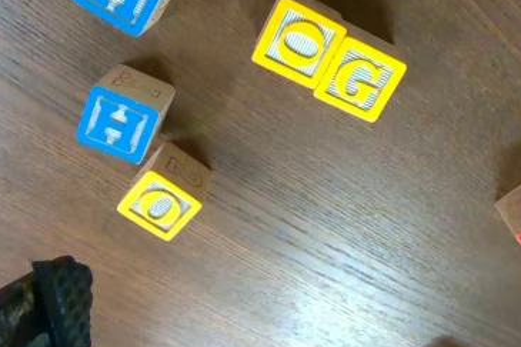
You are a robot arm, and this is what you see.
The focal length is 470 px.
The real width of the yellow block at <364, 74> is roughly 1 inch.
The yellow block at <364, 74> lies at roughly 8 inches from the camera.
